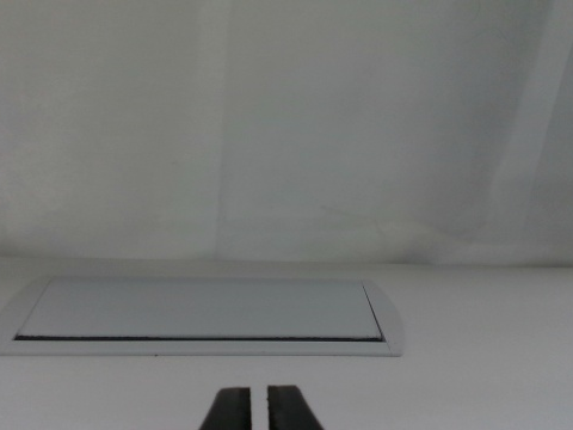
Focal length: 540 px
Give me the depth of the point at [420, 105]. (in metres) Roughly 0.53 m.
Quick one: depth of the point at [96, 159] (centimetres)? Roughly 54 cm.
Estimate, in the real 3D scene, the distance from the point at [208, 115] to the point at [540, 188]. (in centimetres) Roughly 36 cm.
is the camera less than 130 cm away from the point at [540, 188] Yes.
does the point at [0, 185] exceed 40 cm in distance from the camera Yes.
